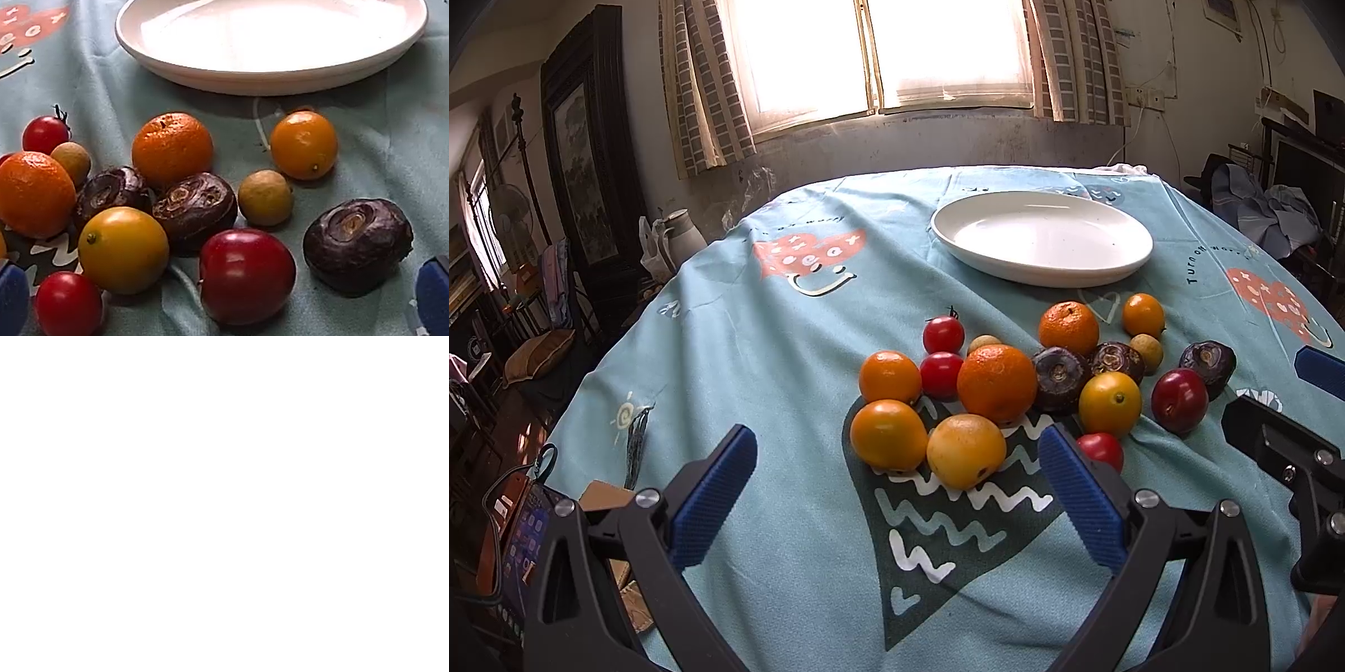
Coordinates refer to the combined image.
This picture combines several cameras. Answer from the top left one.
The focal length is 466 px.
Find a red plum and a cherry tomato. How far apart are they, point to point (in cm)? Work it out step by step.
Red plum: pixel (247, 286), depth ≈ 16.6 cm
Cherry tomato: pixel (67, 306), depth ≈ 17.1 cm
Difference across the image ≈ 7.3 cm
Depth difference = 17.1 − 16.6 = 0.5 cm
Total distance = √(difference across the image² + depth difference²) = √(7.3² + 0.5²) = 7.3 cm
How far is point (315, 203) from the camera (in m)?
0.229
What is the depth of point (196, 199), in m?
0.214
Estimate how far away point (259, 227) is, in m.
0.223
